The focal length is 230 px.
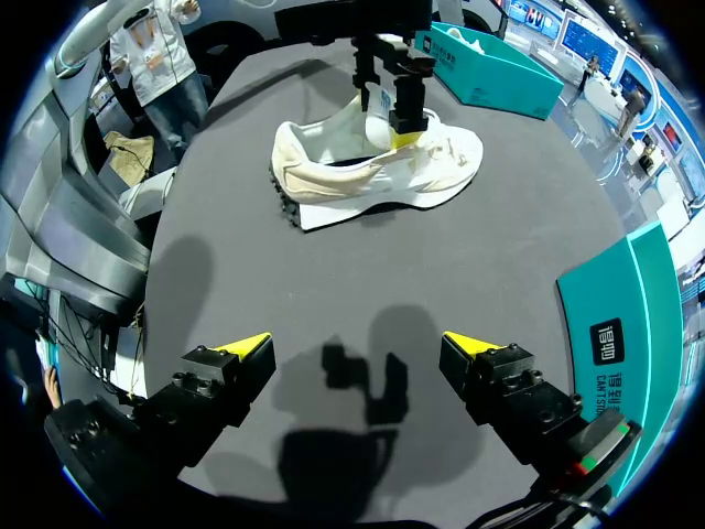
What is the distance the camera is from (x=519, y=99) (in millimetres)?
368

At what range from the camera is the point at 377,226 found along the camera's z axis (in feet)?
0.927

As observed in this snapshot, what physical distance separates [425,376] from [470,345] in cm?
15.2

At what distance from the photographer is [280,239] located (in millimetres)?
278

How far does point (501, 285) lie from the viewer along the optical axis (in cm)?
24.7

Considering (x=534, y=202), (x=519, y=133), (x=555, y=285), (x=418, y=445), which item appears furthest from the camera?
(x=519, y=133)

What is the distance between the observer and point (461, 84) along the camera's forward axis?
38.1cm

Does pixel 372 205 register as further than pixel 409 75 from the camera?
Yes

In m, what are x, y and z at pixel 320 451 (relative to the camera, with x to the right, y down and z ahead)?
(-0.040, 0.209, 0.179)

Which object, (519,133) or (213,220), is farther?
(519,133)

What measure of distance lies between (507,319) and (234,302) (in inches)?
12.88

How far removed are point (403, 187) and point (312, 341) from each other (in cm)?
19.7

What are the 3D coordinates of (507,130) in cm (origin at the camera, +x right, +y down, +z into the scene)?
(32.0, -26.4, 37.4)

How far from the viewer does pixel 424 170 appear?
0.816 ft

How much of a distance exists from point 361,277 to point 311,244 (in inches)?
2.87

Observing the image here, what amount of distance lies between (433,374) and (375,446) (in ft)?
0.333

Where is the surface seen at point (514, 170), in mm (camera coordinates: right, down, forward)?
(277, -147, 325)

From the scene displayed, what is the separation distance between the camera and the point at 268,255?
10.65 inches

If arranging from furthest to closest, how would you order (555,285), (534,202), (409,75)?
1. (534,202)
2. (555,285)
3. (409,75)

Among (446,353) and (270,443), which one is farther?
(270,443)

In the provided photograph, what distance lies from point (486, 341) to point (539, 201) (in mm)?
258

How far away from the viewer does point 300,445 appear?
181 millimetres

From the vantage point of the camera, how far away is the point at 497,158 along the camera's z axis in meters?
0.335
